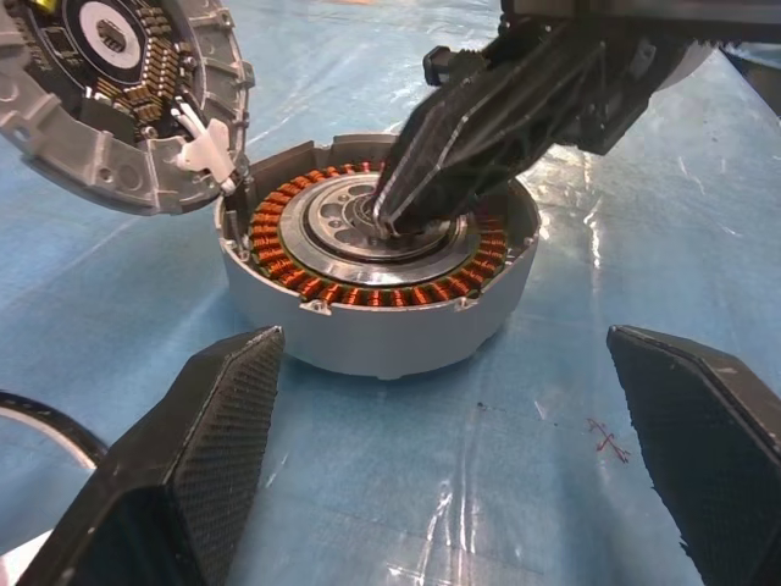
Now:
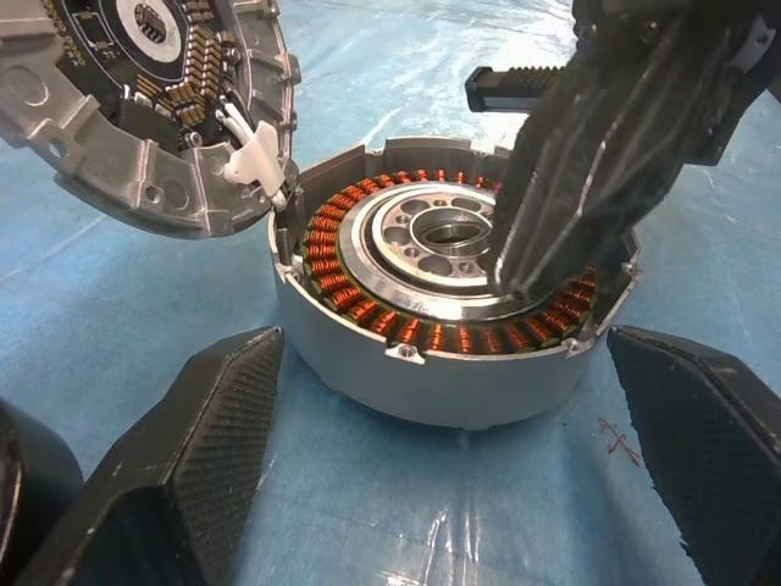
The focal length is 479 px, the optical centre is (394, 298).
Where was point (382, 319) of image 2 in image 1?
[307, 284]
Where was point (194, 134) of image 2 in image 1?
[149, 128]
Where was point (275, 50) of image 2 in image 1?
[230, 58]
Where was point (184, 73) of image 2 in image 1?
[142, 78]
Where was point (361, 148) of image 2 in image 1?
[310, 143]
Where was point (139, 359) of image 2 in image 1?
[112, 328]
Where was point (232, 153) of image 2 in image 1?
[184, 145]
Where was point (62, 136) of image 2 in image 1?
[27, 125]
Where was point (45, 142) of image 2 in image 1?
[12, 128]
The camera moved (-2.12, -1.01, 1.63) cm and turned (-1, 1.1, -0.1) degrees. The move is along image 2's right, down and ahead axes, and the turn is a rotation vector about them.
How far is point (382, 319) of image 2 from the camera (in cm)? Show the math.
Match in image 1: (307, 284)
Lens distortion: small
Corrected for the turn = (307, 284) rotated by (1, -1.1, 0.1) degrees = (297, 275)
Parallax in x = 297 - 382 = -85 px
Pixels from centre = 297 - 394 = -97 px
Depth = (focal length · move right - pixels from centre · move ahead) / parallax = (479 · (-2.12) - (-97) · 1.63) / (-85) = (-1015.48 - (-158.11)) / (-85) = -857.37 / (-85) = 10.1 cm
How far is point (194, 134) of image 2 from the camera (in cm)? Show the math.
Match in image 1: (149, 128)
Lens distortion: small
Corrected for the turn = (149, 128) rotated by (1, -1.1, 0.1) degrees = (136, 116)
Parallax in x = 136 - 194 = -58 px
Pixels from centre = 136 - 394 = -258 px
Depth = (focal length · move right - pixels from centre · move ahead) / parallax = (479 · (-2.12) - (-258) · 1.63) / (-58) = (-1015.48 - (-420.54)) / (-58) = -594.94 / (-58) = 10.3 cm
